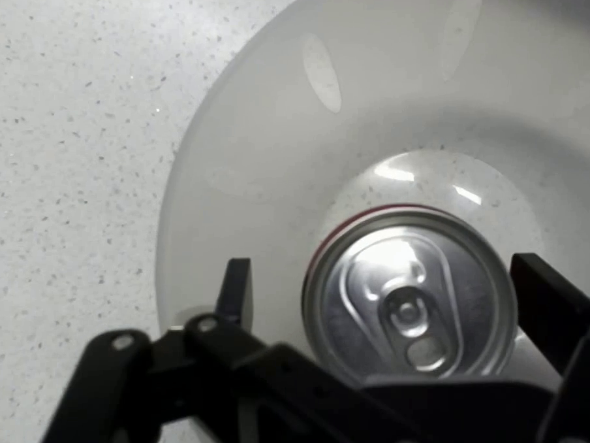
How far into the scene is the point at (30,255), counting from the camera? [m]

0.245 m

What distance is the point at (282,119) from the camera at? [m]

0.229 m

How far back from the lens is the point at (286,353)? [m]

0.096 m

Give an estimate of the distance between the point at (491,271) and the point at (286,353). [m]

0.083 m

